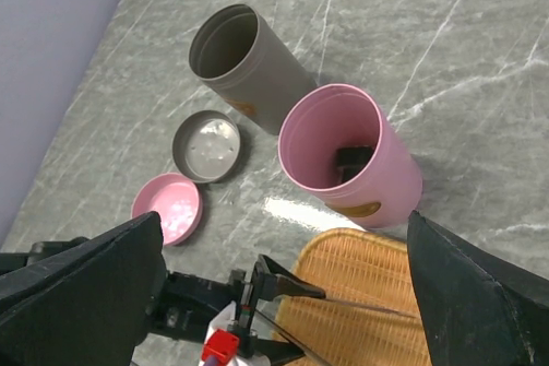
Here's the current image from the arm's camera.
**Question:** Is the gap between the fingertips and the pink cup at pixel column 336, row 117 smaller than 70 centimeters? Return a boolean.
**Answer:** True

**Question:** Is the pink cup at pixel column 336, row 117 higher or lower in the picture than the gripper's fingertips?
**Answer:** Higher

